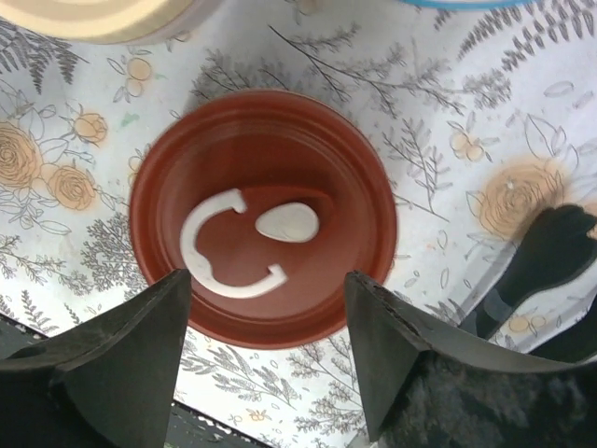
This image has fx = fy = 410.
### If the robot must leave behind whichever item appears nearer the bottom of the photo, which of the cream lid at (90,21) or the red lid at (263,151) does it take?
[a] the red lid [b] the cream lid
[b] the cream lid

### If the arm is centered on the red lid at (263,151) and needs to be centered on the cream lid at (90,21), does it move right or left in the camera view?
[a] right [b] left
[b] left

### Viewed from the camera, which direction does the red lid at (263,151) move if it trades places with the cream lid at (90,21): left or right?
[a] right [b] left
[b] left

